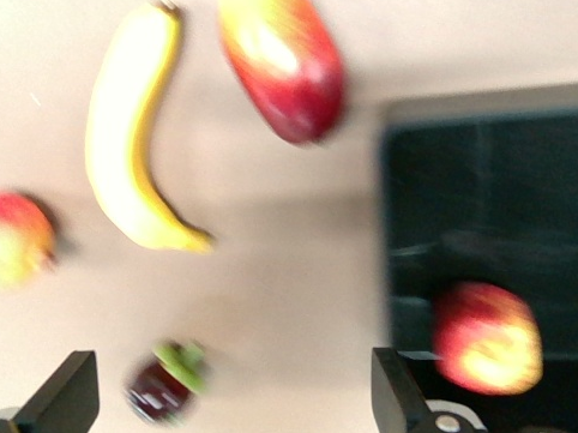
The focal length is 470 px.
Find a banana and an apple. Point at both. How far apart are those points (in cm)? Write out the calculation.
Banana: at (138, 61), depth ≈ 31.4 cm
Apple: at (487, 346), depth ≈ 30.5 cm
Gap across the image ≈ 30.0 cm
Depth gap = 31.4 − 30.5 = 0.9 cm
Total distance = √(gap across the image² + depth gap²) = √(30.0² + 0.9²) = 30.0 cm
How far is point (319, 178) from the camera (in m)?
0.351
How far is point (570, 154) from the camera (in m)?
0.312
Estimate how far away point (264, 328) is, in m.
0.410
